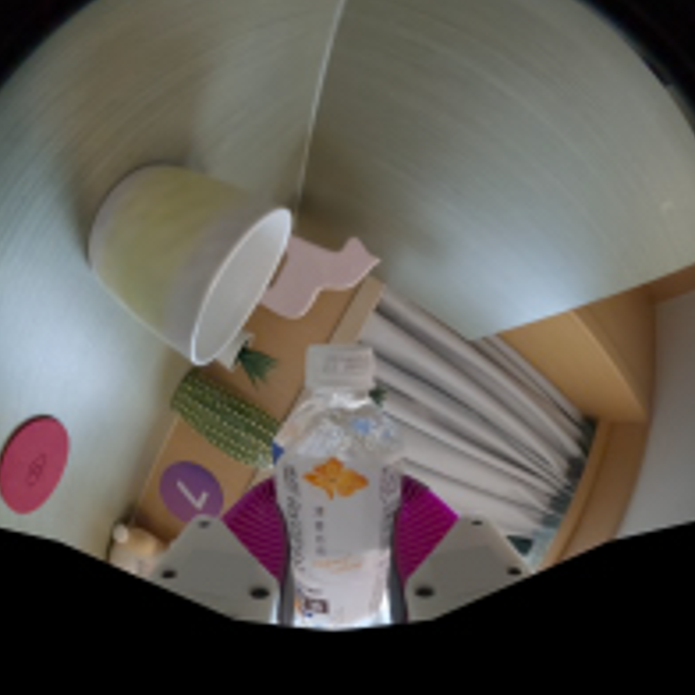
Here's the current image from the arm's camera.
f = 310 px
Given the point at (469, 480) and the point at (491, 207), return the one farther from the camera. Answer in a sentence.
Answer:
For the point at (469, 480) versus the point at (491, 207), the deeper object is the point at (469, 480).
Depth estimate for the point at (448, 466), please. Answer in a sentence.
Answer:
In camera coordinates, the point at (448, 466) has a depth of 87.1 centimetres.
How far does the camera sit from the point at (583, 359)? Answer in a sentence.
Answer:
The camera sees the point at (583, 359) at a depth of 83.8 centimetres.
Tell me if the point at (448, 104) is nearer to the camera than 10 centimetres.
Answer:
No
Let me check the distance from the point at (583, 359) to the point at (448, 104). Answer in a sentence.
Answer:
The distance separating the point at (583, 359) and the point at (448, 104) is roughly 100.5 centimetres.
What distance separates the point at (125, 356) from the camera? Answer in a sentence.
Answer:
The range from the camera to the point at (125, 356) is 20.7 centimetres.
Calculate the distance from the point at (125, 356) to the point at (469, 480). Answer in a sentence.
Answer:
The straight-line distance between the point at (125, 356) and the point at (469, 480) is 100.5 centimetres.
The point at (331, 147) is how far from the camera? Answer in a sentence.
Answer:
In this image, the depth of the point at (331, 147) is roughly 31.2 centimetres.
